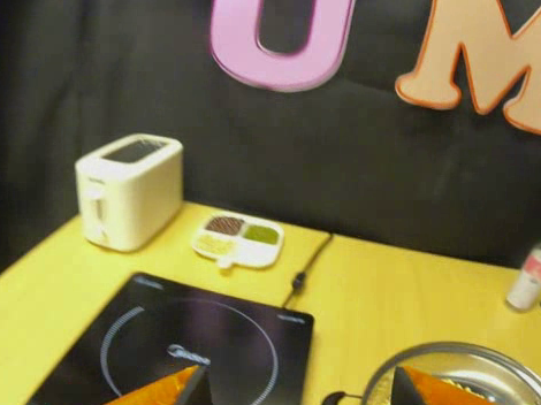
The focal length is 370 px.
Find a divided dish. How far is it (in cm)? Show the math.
Pixel: (237, 239)
Edge pixels: (192, 241), (282, 241)
Apparent size = 282 − 192 = 90 px
True size ≈ 16.5 cm
Depth = focal length × true size / apparent size = 370 × 16.5 / 90 = 67.8 cm
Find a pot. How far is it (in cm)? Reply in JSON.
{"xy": [515, 391], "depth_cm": 34.6}
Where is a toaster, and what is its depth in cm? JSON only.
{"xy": [128, 190], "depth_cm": 52.2}
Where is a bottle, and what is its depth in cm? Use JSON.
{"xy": [535, 269], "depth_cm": 54.9}
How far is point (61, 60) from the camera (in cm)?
56.3
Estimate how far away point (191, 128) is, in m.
0.67
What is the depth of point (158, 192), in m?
0.61
